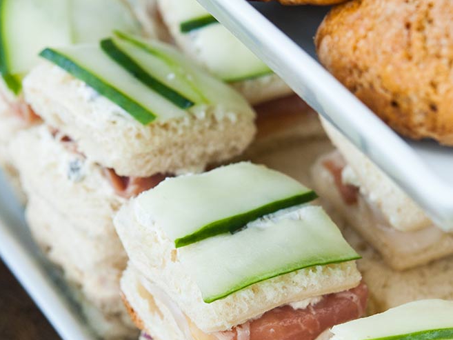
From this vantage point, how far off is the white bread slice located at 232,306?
Somewhere near 0.304 m.
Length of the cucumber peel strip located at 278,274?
Best guess, 0.037 m.
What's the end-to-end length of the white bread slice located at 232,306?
Somewhere around 0.055 m.
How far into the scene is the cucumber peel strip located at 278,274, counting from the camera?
The cucumber peel strip located at 278,274 sits about 0.303 m away.
